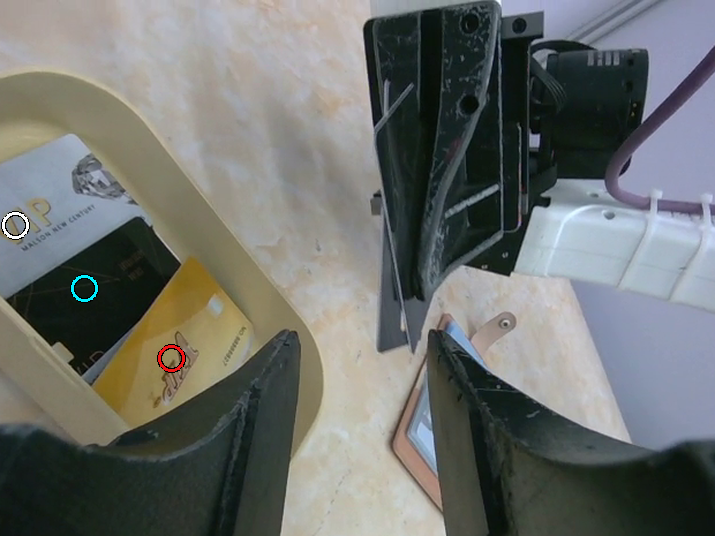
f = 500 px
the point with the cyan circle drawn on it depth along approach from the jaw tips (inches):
1.8
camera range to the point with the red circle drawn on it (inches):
8.5
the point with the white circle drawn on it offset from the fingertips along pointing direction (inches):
2.3
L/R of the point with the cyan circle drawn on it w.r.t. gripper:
left
